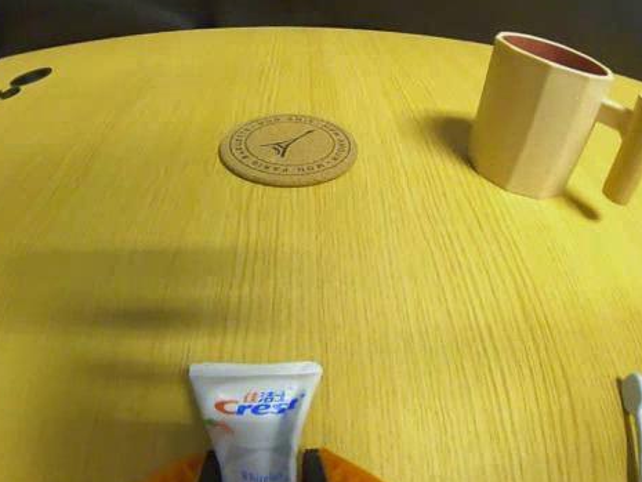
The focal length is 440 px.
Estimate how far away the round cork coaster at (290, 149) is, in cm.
29.7
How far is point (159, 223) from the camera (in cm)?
23.7
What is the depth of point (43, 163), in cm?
28.2
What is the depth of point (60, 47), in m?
0.485
